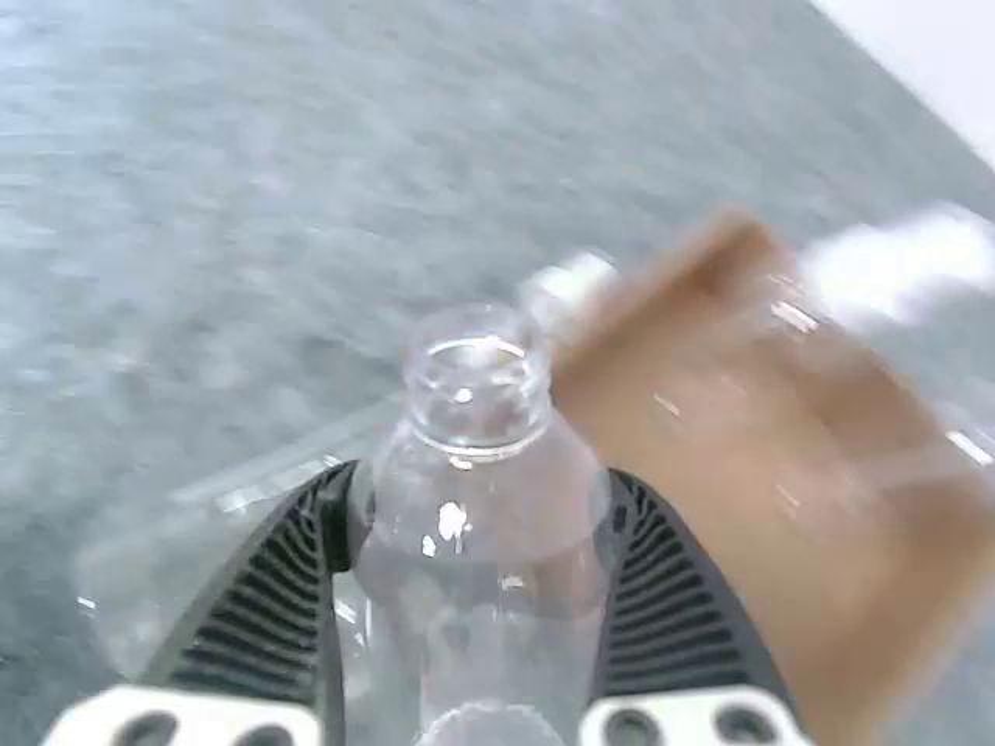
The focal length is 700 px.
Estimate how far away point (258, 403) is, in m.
0.270
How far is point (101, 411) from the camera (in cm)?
26.0
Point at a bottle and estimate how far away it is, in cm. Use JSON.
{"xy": [482, 543], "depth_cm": 11.8}
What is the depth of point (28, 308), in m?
0.269
